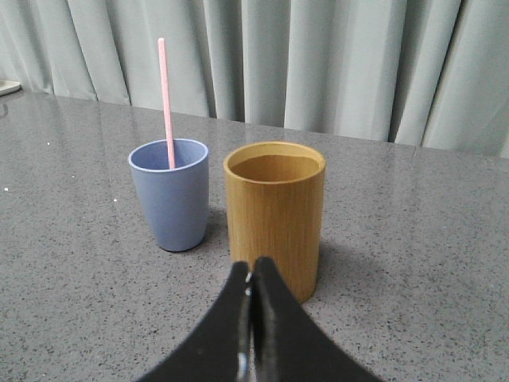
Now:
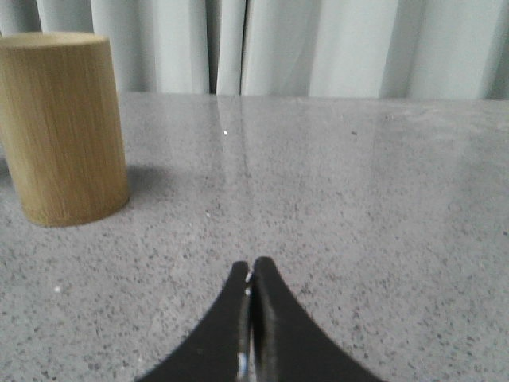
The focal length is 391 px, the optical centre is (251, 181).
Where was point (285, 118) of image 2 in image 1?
[473, 192]
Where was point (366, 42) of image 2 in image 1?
out of view
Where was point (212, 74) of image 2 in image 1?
[394, 122]
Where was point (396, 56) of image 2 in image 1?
out of view
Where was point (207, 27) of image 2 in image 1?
[397, 78]
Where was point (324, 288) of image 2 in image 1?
out of view
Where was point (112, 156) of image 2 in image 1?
[312, 261]
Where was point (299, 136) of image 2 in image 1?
[490, 225]
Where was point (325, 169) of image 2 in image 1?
out of view
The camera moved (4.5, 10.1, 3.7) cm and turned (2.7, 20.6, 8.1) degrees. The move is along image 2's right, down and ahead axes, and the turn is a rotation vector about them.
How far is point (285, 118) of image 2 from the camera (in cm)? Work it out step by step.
Match in image 1: (473, 192)
Lens distortion: small
Without the rotation = (473, 192) rotated by (-2.7, -20.6, -8.1) degrees = (314, 190)
Parallax in y = 190 − 118 = 72 px
Pixels from centre = 190 − 181 = 9 px
Depth = (focal length × move down − pixels from centre × move ahead) / parallax = (391 × 10.1 − 9 × 3.7) / 72 = (3949.1 − 33.3) / 72 = 3915.8 / 72 = 54.4 cm
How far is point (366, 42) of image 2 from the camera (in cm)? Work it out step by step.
Match in image 1: out of view, so can't triangulate
Depth ≈ 62.0 cm
